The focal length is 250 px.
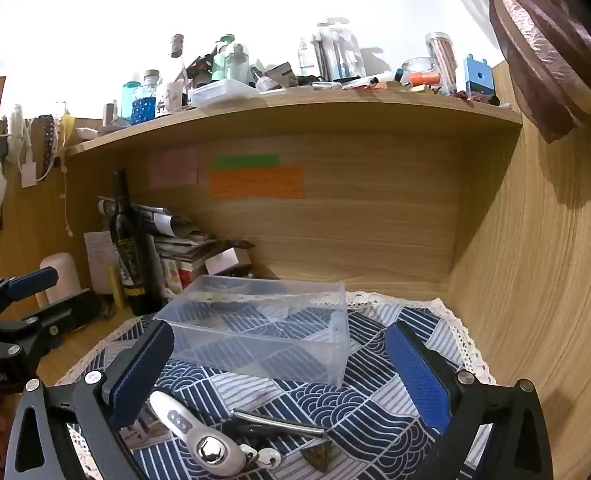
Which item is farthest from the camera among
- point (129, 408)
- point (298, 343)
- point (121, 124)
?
point (121, 124)

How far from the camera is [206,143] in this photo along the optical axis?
1.616ft

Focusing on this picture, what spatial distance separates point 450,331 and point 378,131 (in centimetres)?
36.6

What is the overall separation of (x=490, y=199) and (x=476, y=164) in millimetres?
76

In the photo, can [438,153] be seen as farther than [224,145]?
No

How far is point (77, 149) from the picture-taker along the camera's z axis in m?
0.32

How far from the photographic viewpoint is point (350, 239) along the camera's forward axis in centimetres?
49.1

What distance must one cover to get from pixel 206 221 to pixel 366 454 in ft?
1.72

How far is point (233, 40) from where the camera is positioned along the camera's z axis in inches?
15.00

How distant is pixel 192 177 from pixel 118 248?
0.749 feet

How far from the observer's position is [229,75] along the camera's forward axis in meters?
0.35

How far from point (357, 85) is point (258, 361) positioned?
0.35 metres

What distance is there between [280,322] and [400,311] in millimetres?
212

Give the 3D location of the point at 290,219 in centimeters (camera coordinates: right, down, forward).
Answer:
(-1.0, -4.2, 50.5)

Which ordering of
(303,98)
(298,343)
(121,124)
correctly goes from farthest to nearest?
(121,124) → (298,343) → (303,98)

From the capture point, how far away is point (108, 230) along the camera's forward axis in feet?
1.54

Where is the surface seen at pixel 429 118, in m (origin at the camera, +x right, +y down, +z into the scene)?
(0.177, -0.160, 0.271)

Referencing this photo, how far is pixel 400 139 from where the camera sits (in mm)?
416

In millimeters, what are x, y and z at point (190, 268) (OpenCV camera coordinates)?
(-203, 53, 459)

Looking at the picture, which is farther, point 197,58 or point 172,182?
point 172,182

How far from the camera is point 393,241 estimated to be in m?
0.47

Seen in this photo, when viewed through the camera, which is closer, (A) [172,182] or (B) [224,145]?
(B) [224,145]

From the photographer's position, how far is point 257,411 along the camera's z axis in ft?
0.78
